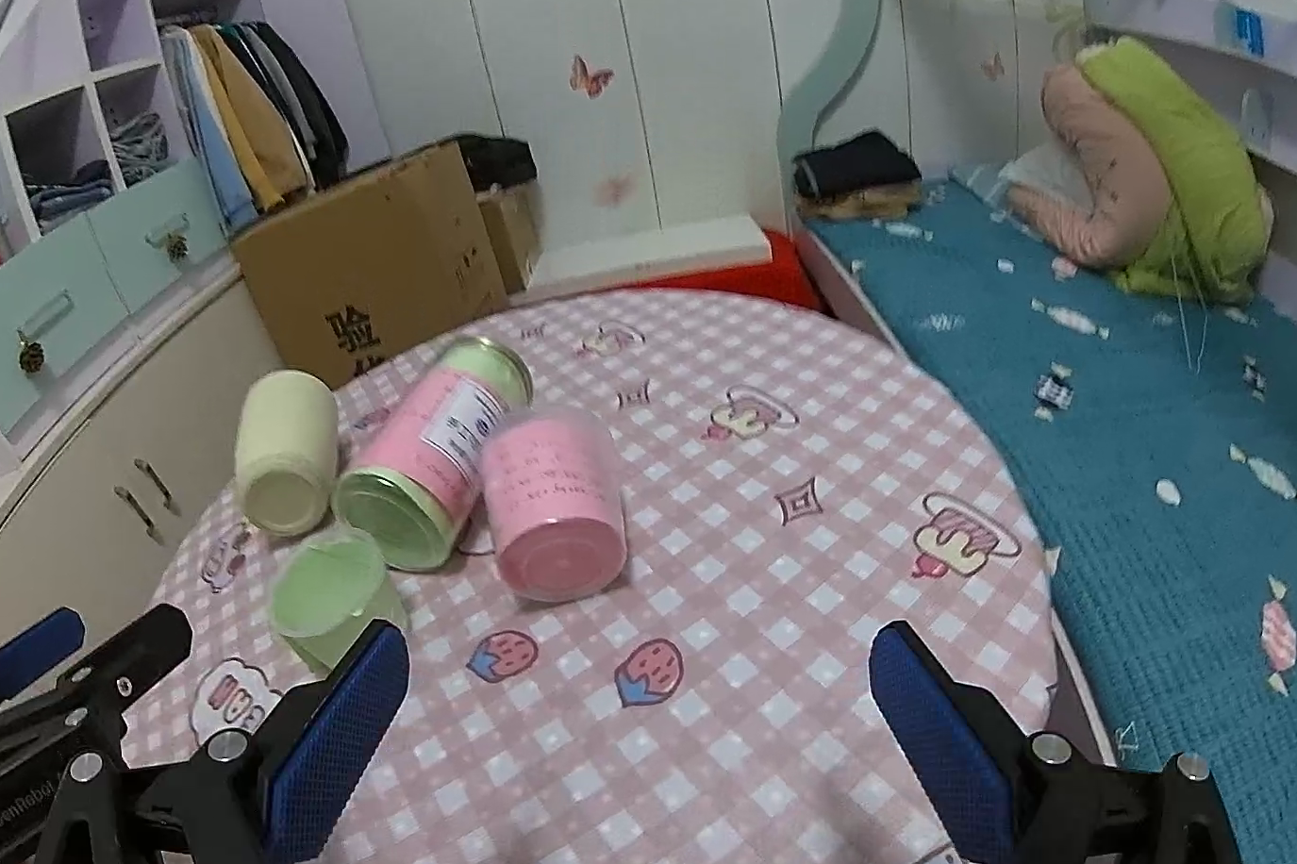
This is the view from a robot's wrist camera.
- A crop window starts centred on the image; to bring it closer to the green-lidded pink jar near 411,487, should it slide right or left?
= left
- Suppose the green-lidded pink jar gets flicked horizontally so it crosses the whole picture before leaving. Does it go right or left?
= right
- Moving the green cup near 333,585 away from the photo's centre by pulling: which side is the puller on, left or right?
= left
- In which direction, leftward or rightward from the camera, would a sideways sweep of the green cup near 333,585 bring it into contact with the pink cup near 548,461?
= rightward
